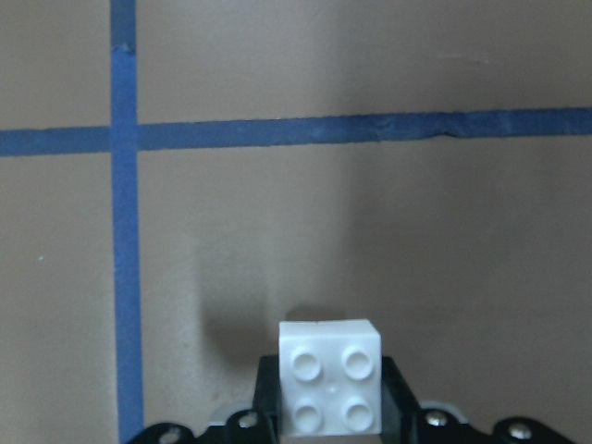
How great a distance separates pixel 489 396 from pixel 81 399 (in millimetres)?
161

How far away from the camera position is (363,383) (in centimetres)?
14.0

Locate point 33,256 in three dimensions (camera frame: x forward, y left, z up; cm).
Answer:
(17.0, 10.6, -1.4)

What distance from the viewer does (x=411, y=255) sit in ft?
0.546

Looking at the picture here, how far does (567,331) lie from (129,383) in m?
0.172

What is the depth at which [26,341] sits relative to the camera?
6.69 inches

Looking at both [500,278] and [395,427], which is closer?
[395,427]

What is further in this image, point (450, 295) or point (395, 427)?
point (450, 295)

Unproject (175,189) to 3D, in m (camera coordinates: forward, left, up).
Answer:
(0.168, 0.049, 0.013)

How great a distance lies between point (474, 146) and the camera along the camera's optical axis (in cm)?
16.6

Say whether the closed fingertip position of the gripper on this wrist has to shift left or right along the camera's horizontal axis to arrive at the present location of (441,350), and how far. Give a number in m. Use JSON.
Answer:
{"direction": "right", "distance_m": 0.044}

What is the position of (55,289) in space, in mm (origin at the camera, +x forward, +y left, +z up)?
(170, 97, -27)

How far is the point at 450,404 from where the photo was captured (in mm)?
166

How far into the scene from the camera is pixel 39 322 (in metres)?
0.170

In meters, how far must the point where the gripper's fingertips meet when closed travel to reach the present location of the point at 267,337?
0.029

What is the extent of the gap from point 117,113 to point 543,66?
6.52 inches

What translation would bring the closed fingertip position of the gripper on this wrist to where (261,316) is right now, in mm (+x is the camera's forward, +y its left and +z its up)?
(9, 27, 21)

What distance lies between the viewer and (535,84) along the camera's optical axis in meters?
0.164

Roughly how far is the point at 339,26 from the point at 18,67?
0.129 meters

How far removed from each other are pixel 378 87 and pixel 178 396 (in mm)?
145

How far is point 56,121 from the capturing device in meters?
0.169

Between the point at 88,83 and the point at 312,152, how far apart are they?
0.303ft

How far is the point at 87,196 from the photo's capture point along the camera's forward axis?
0.169 m

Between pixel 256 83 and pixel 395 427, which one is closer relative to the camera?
pixel 395 427
